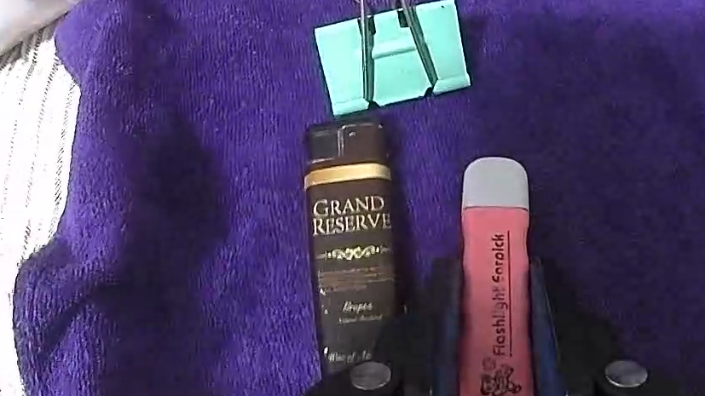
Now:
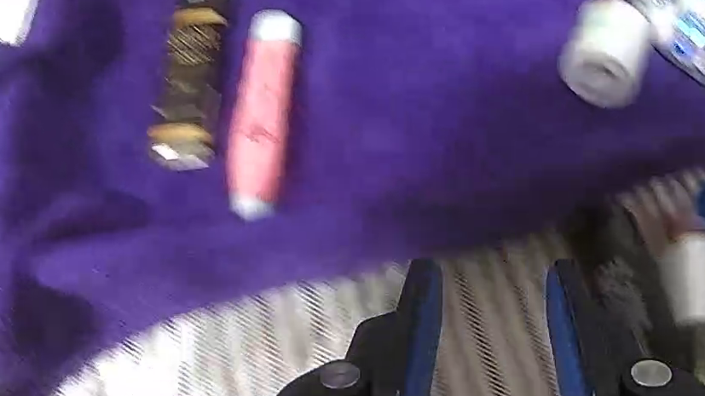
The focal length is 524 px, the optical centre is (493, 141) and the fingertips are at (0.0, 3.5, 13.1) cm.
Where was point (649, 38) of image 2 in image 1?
out of view
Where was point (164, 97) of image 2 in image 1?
[310, 301]
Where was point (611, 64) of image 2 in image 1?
out of view
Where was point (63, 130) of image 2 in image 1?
[164, 367]
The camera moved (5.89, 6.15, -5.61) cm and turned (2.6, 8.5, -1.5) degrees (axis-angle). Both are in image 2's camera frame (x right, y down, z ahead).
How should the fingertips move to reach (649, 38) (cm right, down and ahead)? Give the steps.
Match in image 1: out of view, so can't triangulate
Depth: about 20.3 cm
Right of the camera: about 6.3 cm
Down from the camera: about -4.2 cm
From the fingertips = (right, down, depth) - fingertips = (6.3, -4.2, 20.3) - (0.0, 3.5, 13.1) = (6.3, -7.7, 7.2) cm
Is that point where the fingertips would close? no
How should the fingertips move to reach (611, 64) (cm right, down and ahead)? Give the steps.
Match in image 1: out of view, so can't triangulate
Depth: about 18.7 cm
Right of the camera = (x - centre x) * depth / focal length = (611 - 493) * 18.7 / 524 = 4.2 cm
Down from the camera = (y - centre y) * depth / focal length = (64 - 141) * 18.7 / 524 = -2.7 cm
From the fingertips = (right, down, depth) - fingertips = (4.2, -2.7, 18.7) - (0.0, 3.5, 13.1) = (4.2, -6.2, 5.6) cm
Is that point where the fingertips would close? no
